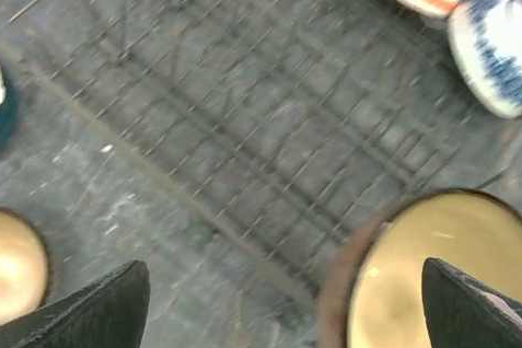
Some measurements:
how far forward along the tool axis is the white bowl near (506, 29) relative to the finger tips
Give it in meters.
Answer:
0.284m or so.
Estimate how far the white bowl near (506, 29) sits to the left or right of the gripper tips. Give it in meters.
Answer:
Should be 0.184m right.
